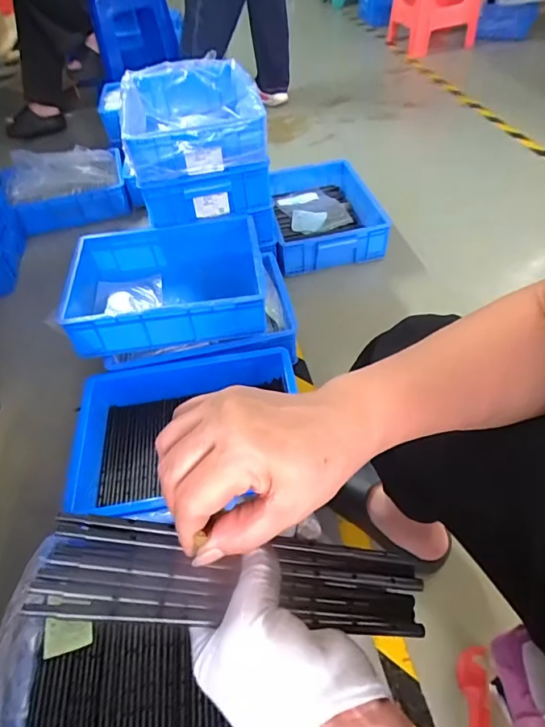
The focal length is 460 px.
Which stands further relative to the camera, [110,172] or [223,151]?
[110,172]

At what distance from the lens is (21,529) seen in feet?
2.774

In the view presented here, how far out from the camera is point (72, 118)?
7.777 ft

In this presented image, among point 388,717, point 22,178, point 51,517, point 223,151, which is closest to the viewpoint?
point 388,717

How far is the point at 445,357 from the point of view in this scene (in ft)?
1.006

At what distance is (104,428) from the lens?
92.1cm

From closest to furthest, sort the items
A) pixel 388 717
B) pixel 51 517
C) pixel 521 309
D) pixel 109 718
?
pixel 388 717 → pixel 521 309 → pixel 109 718 → pixel 51 517

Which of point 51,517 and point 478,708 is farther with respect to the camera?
point 51,517

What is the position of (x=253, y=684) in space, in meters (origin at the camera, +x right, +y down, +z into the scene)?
(-0.009, 0.149, 0.214)

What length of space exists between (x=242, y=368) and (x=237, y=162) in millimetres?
485

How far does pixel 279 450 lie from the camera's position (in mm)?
237

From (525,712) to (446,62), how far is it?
9.005 feet

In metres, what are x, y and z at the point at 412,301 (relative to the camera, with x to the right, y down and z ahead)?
(0.397, -0.175, 1.306)

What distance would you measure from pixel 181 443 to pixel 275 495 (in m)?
0.058

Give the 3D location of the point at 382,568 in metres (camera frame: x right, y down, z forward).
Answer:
(0.071, 0.132, 0.295)

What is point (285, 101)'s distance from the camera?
2.412 meters

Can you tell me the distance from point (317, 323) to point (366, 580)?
1019mm

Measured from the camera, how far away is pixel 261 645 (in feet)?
0.710

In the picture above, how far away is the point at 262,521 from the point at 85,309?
0.905 m

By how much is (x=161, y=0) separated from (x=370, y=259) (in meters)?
1.859

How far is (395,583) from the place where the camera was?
0.292m

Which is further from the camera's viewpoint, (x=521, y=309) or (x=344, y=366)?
(x=344, y=366)

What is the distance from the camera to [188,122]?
4.199ft
